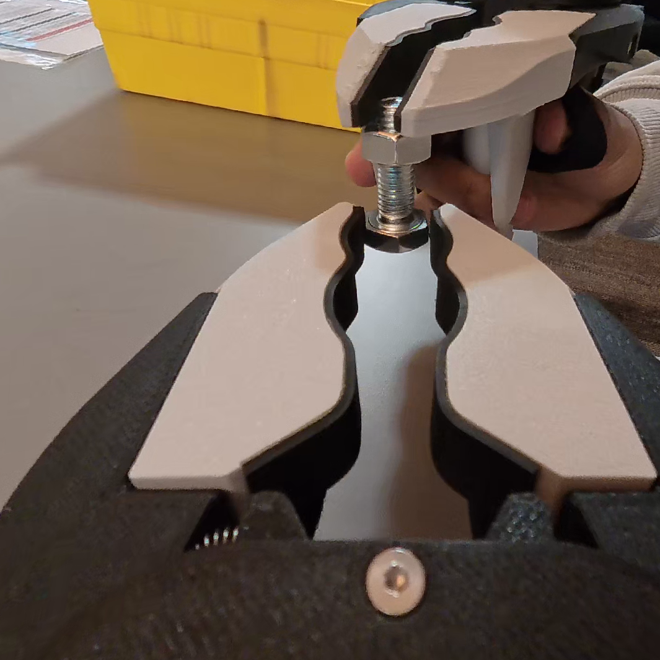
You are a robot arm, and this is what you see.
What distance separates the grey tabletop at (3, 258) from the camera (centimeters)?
I'd estimate 27.6 cm.
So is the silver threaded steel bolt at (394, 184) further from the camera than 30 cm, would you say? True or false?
False.
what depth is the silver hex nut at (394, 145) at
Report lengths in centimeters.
Its depth is about 10.5 cm.
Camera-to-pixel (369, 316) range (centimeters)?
It's roughly 25.4 cm from the lens.
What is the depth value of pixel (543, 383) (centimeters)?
Roughly 7.4 cm.
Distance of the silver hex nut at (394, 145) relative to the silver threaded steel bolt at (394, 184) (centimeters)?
About 1.2 cm.
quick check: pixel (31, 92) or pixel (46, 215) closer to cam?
That's pixel (46, 215).
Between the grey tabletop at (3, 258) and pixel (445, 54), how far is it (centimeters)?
Around 25.7 cm, point to point.
